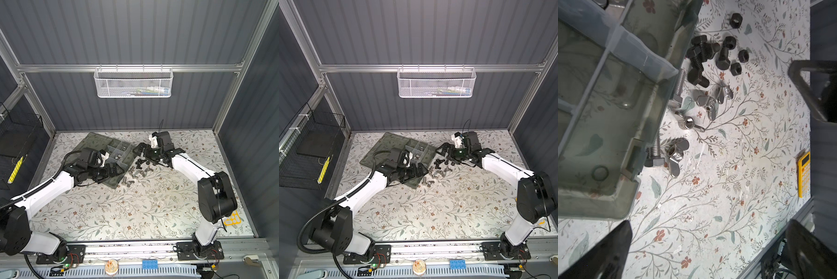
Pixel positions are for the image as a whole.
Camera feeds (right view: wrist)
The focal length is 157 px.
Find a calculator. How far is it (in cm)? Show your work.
Pixel: (803, 174)
Edge pixels: (803, 154), (803, 194)
Apparent span = 194 − 154 = 40 px
Actual span ≈ 14.1 cm
Distance = focal length × actual span ÷ apparent span = 157 × 14.1 ÷ 40 = 55.3 cm
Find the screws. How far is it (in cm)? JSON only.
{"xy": [698, 77], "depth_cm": 23.0}
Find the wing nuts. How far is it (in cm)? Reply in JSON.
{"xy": [709, 104], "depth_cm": 25.3}
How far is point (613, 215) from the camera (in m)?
0.142
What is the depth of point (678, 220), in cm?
24.1
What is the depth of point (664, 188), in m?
0.225
